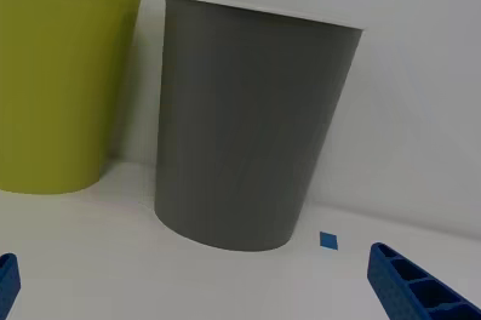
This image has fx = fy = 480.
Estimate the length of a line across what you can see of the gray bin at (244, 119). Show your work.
Actual size: about 16.1 cm
Opposite edges: (160, 115), (321, 143)
Size in the image = sqrt((321 - 160)^2 + (143 - 115)^2) = 163 px
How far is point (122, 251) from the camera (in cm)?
42.9
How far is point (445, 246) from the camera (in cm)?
56.5
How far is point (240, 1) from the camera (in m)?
0.581
